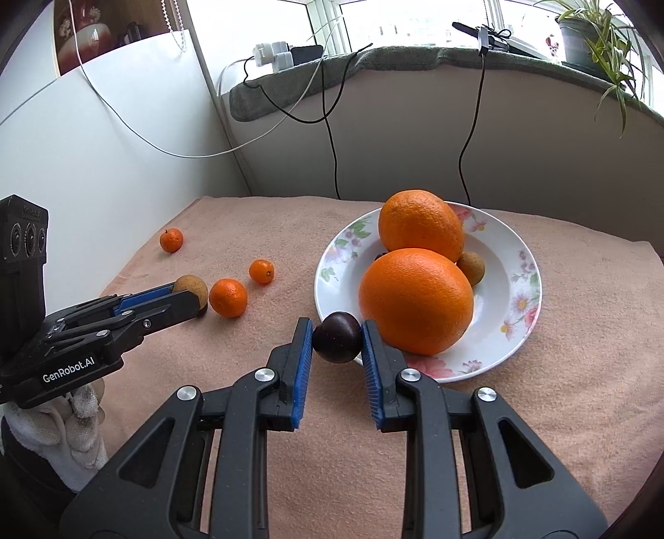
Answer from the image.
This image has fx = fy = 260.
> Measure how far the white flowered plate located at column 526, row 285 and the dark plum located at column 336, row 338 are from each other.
Just about 151 mm.
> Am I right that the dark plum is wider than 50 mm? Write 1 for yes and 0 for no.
0
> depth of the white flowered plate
About 152 mm from the camera.
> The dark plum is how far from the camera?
Somewhere near 108 mm.
